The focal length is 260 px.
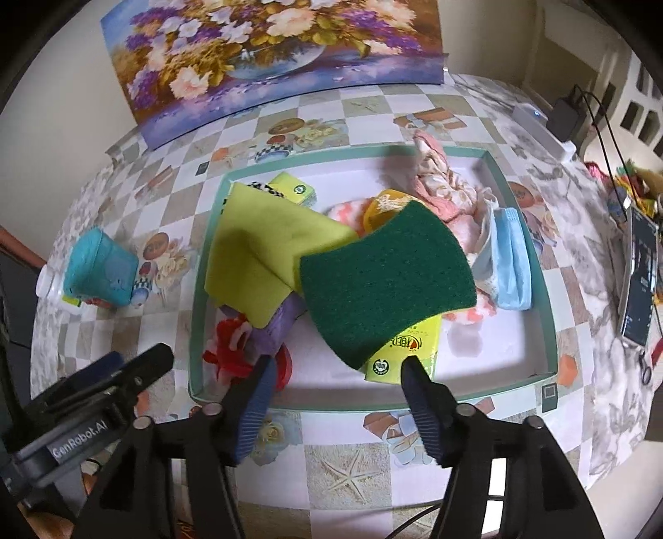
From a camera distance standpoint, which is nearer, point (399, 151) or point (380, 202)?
point (380, 202)

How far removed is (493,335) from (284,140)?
332 mm

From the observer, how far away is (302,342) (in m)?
0.20

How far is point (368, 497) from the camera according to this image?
0.506 feet

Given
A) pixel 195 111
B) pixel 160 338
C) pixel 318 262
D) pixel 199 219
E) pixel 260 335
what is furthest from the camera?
pixel 195 111

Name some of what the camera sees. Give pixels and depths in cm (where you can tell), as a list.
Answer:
- yellow-green cloth (265, 249): 16.1 cm
- shallow teal-rimmed white box (543, 290): 16.0 cm
- phone (638, 282)
- blue face mask (514, 257): 16.9 cm
- flower painting (274, 54)

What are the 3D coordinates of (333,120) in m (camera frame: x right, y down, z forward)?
(-0.004, -0.237, 0.294)

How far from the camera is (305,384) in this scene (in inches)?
7.53

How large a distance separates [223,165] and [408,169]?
245 millimetres

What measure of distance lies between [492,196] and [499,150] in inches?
5.41

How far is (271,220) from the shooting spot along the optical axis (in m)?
0.16

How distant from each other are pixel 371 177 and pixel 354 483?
0.29 m

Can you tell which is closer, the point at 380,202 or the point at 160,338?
the point at 380,202

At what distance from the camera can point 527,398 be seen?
15.9 centimetres

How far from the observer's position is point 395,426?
17.2cm

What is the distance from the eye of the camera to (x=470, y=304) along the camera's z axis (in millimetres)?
133

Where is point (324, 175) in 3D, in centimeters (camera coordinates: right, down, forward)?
(-1.2, -12.7, 25.6)

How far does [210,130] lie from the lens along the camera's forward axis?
0.35 metres
